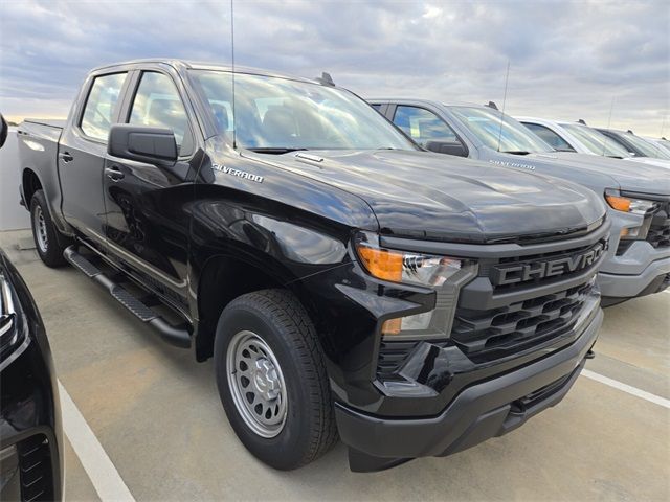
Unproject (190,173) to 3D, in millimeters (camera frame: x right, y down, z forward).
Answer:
(-764, -411, 2504)

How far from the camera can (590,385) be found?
328 centimetres

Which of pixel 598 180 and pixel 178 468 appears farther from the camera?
pixel 598 180

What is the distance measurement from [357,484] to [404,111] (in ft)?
15.4

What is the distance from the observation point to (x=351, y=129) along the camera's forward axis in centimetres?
314

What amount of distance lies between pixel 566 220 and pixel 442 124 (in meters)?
3.61

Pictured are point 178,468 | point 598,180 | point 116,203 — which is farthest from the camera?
point 598,180

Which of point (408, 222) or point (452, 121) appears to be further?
point (452, 121)

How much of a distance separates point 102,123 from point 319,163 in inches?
92.5

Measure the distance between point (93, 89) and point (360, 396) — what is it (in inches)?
146

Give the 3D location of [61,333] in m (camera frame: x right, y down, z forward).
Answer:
(-2.08, 0.62, 3.61)

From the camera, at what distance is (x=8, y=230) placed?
22.1 feet

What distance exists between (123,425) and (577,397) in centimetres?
278

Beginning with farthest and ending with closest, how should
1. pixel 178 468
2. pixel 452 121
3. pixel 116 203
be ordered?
pixel 452 121
pixel 116 203
pixel 178 468

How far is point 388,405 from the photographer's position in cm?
168

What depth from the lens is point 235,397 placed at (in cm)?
239

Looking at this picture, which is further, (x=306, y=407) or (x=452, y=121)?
(x=452, y=121)

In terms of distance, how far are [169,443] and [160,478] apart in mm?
245

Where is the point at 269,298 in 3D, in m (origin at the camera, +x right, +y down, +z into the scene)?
(-0.29, 0.21, 2.08)

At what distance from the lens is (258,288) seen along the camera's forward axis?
2.38 meters

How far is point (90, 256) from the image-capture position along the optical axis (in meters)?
4.53

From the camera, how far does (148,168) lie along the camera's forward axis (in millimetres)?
2826

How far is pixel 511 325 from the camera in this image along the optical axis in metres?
1.85
